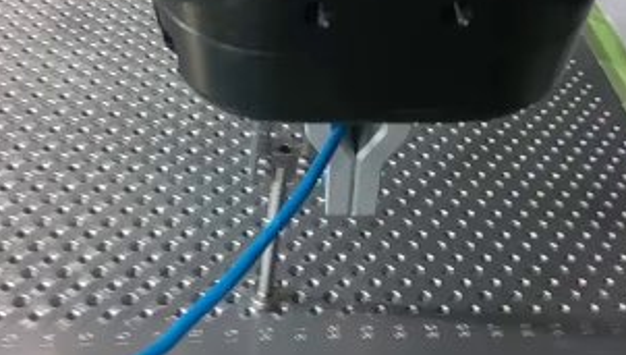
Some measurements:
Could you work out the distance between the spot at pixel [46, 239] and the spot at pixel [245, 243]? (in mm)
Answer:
124
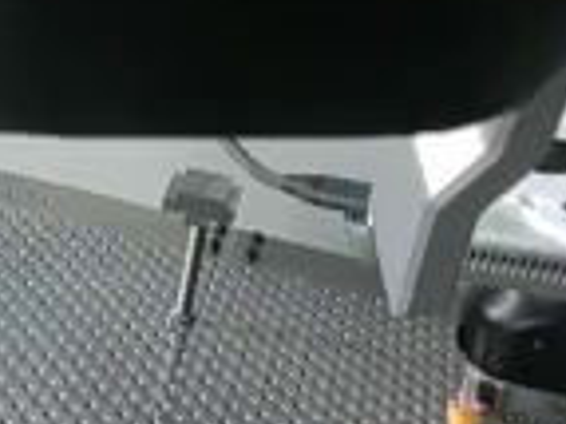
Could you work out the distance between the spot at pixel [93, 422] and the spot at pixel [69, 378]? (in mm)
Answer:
44
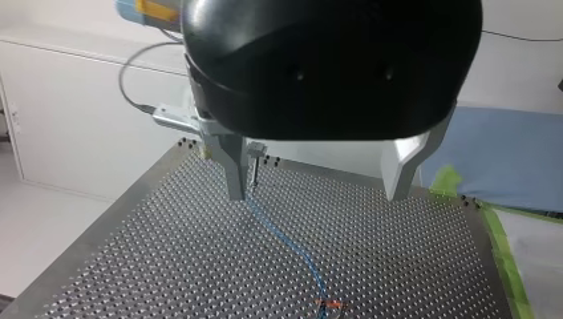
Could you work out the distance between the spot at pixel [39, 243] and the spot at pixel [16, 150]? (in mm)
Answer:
521
